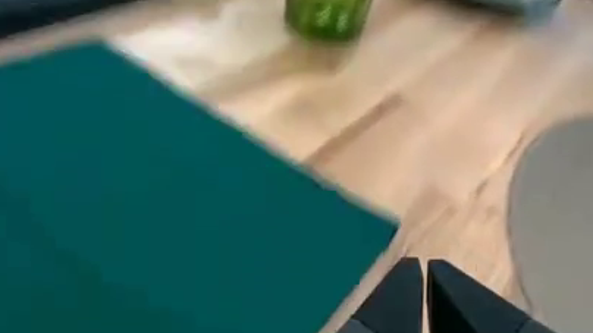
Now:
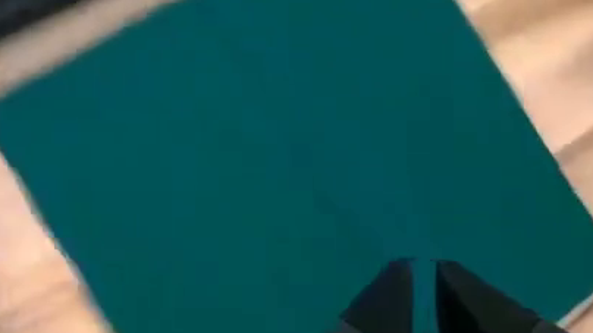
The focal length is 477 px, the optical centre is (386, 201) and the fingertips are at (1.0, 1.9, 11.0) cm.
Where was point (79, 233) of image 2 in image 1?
out of view
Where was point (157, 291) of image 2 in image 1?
out of view
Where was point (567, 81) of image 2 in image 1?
[288, 122]
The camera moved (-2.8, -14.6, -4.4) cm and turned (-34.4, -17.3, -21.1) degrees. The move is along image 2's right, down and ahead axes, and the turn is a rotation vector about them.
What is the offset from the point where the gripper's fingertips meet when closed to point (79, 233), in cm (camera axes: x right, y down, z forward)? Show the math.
Match in image 1: out of view, so can't triangulate
Depth by eye ~ 22.1 cm
Right of the camera ~ -14.4 cm
Down from the camera ~ 1.5 cm
Offset = (right, down, depth) - fingertips = (-14.4, 1.5, 22.1) - (1.0, 1.9, 11.0) = (-15.4, -0.4, 11.1) cm
Would closing now pinch that exact spot? no
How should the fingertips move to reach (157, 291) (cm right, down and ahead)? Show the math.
Match in image 1: out of view, so can't triangulate
Depth by eye ~ 22.4 cm
Right of the camera = (x - centre x) * depth / focal length = (157 - 386) * 22.4 / 477 = -10.8 cm
Down from the camera = (y - centre y) * depth / focal length = (291 - 201) * 22.4 / 477 = 4.2 cm
Offset = (right, down, depth) - fingertips = (-10.8, 4.2, 22.4) - (1.0, 1.9, 11.0) = (-11.8, 2.3, 11.4) cm
Would closing now pinch that exact spot? no
